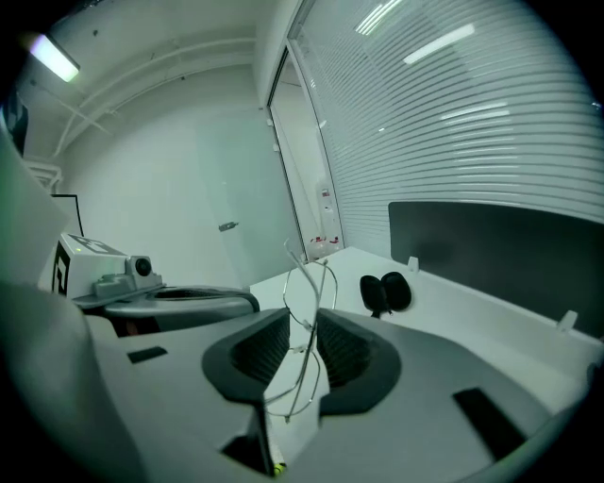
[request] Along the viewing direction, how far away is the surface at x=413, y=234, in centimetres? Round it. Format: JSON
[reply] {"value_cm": 40}
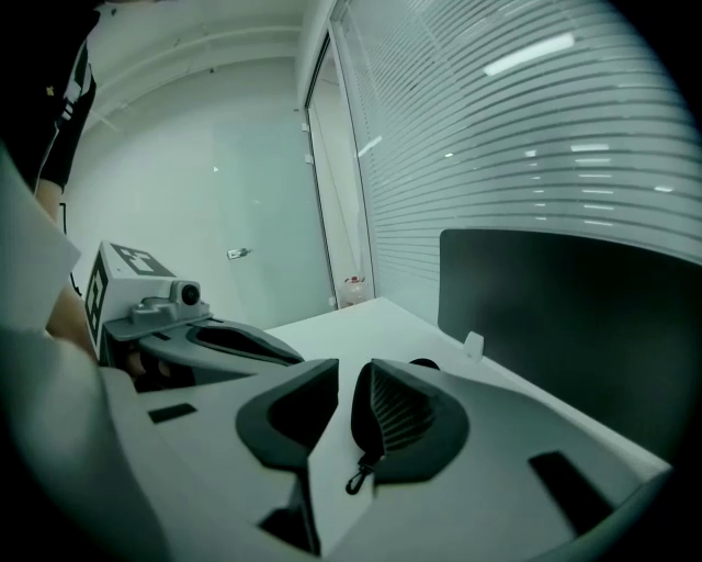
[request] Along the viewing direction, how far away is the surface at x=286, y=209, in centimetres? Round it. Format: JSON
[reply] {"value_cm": 129}
